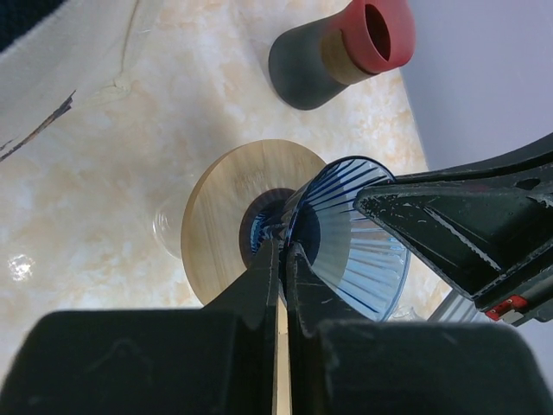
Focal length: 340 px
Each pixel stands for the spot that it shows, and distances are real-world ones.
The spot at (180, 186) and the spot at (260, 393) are 0.274m apart.
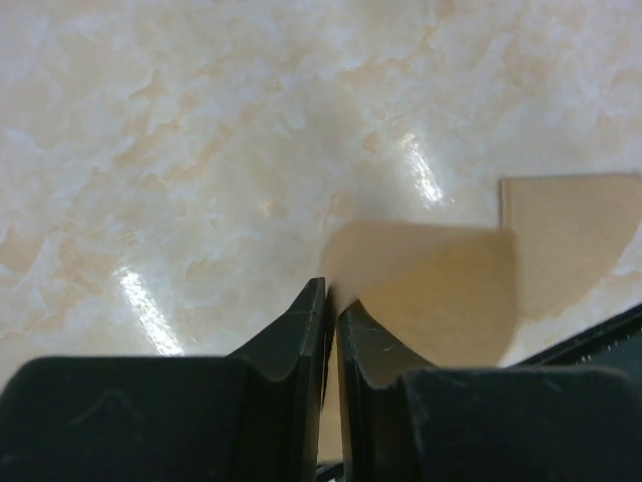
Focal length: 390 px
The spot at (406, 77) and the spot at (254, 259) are 0.171m apart.
